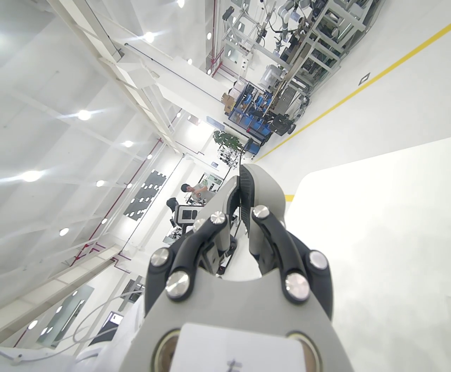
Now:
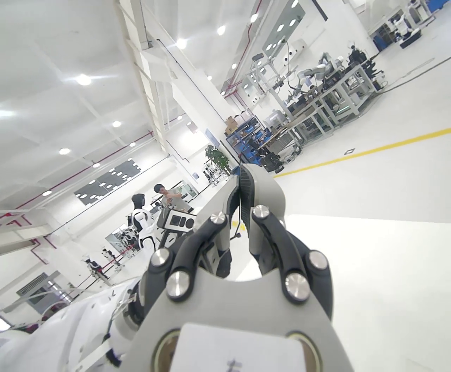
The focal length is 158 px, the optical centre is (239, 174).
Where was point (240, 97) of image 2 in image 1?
[228, 68]
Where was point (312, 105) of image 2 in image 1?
[306, 42]
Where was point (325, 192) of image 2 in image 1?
[346, 135]
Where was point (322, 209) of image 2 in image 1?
[347, 154]
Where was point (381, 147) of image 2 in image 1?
[401, 58]
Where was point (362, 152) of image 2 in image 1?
[378, 75]
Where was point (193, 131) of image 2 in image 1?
[196, 123]
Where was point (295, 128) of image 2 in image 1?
[295, 77]
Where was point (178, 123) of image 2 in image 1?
[179, 120]
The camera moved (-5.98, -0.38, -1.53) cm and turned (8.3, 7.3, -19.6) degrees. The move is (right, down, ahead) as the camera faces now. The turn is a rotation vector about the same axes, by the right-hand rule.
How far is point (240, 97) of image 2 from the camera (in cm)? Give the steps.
Same point in image 1: (228, 68)
Lens distortion: small
Without the rotation = (228, 68) rotated by (-8.3, -7.3, 19.6) degrees = (240, 97)
Parallax in x = 240 - 240 = 0 px, too small to triangulate
Depth ~ 861.2 cm
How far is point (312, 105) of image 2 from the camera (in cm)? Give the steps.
Same point in image 1: (306, 42)
Lens distortion: small
Without the rotation = (306, 42) rotated by (-8.3, -7.3, 19.6) degrees = (310, 104)
Parallax in x = 310 - 312 = -2 px, too small to triangulate
Depth ~ 378.5 cm
